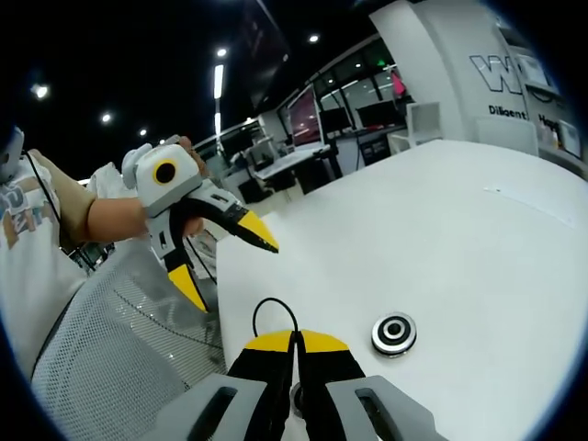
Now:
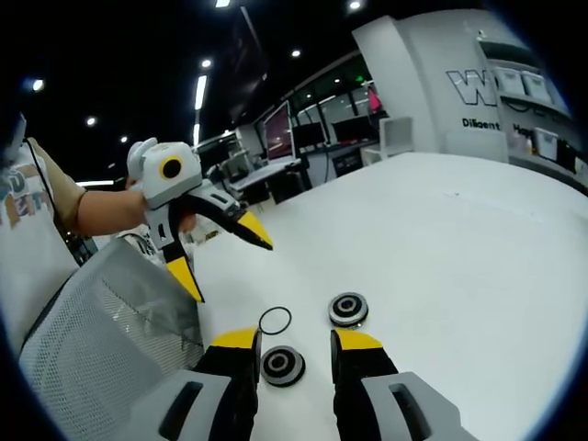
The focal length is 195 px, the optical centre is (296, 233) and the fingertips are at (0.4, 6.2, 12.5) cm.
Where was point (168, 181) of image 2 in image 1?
[164, 186]
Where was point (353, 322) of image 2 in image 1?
[400, 350]
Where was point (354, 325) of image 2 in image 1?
[399, 353]
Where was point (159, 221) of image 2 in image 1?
[160, 229]
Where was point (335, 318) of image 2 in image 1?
[380, 345]
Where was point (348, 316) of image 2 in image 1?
[395, 344]
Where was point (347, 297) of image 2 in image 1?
[394, 318]
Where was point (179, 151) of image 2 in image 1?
[173, 153]
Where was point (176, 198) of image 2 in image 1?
[176, 203]
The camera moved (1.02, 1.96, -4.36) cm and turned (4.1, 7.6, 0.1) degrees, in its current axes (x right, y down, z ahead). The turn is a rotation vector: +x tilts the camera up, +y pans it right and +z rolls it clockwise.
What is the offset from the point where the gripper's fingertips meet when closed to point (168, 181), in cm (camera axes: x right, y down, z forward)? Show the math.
In image 1: (164, 186)
Lens distortion: too large to triangulate
Depth by eye ≈ 17.7 cm
Right of the camera ≈ -14.2 cm
Down from the camera ≈ -5.7 cm
Offset = (right, down, depth) - fingertips = (-14.2, -5.7, 17.7) - (0.4, 6.2, 12.5) = (-14.6, -11.9, 5.2) cm
If I closed now, would that point be between the fingertips? no
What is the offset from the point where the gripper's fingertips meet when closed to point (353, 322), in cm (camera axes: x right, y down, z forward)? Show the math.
In image 1: (400, 350)
Lens distortion: too large to triangulate
Depth by eye ≈ 17.0 cm
Right of the camera ≈ 5.6 cm
Down from the camera ≈ 8.7 cm
Offset = (right, down, depth) - fingertips = (5.6, 8.7, 17.0) - (0.4, 6.2, 12.5) = (5.2, 2.5, 4.5) cm
If I closed now, would that point be between the fingertips? no
